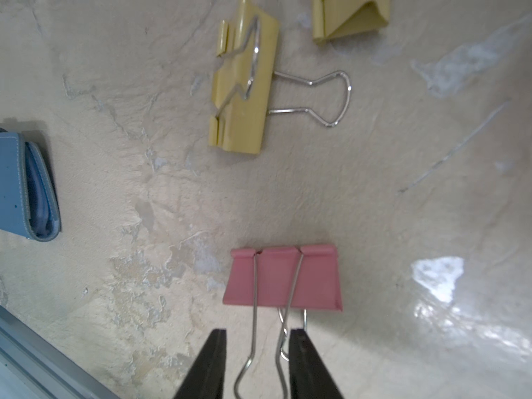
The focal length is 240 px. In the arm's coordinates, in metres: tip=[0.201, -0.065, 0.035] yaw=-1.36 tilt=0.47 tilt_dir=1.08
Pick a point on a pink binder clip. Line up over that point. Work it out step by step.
Pink binder clip: pixel (287, 276)
Spot straight below the gripper: (279, 302)
Error right in the picture ≈ 0.007 m
Error up in the picture ≈ 0.020 m
Picture right, in the arm's axes = (cos(yaw), sin(yaw)) = (cos(-1.36), sin(-1.36)) = (0.209, -0.978)
Picture up, in the arm's axes = (-sin(yaw), cos(yaw)) = (0.978, 0.209)
Move = error right × picture right + error up × picture up = 0.007 × (0.209, -0.978) + 0.020 × (0.978, 0.209) = (0.021, -0.003) m
Goal = tip + move = (0.201, -0.065) + (0.021, -0.003) = (0.222, -0.068) m
Length of the move = √(0.021² + (-0.003)²) = 0.021 m
Lined up already (within 0.02 m)? 0.021 ≥ 0.02, so no
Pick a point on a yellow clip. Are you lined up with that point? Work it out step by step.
Yellow clip: pixel (342, 18)
Spot straight below the gripper: (279, 302)
Error right in the picture ≈ 0.025 m
Error up in the picture ≈ 0.111 m
Picture right, in the arm's axes = (cos(yaw), sin(yaw)) = (cos(-1.36), sin(-1.36)) = (0.209, -0.978)
Picture up, in the arm's axes = (-sin(yaw), cos(yaw)) = (0.978, 0.209)
Move = error right × picture right + error up × picture up = 0.025 × (0.209, -0.978) + 0.111 × (0.978, 0.209) = (0.114, -0.001) m
Goal = tip + move = (0.201, -0.065) + (0.114, -0.001) = (0.315, -0.066) m
Length of the move = √(0.114² + (-0.001)²) = 0.114 m
Lined up (within 0.02 m)? 0.114 ≥ 0.02, so no
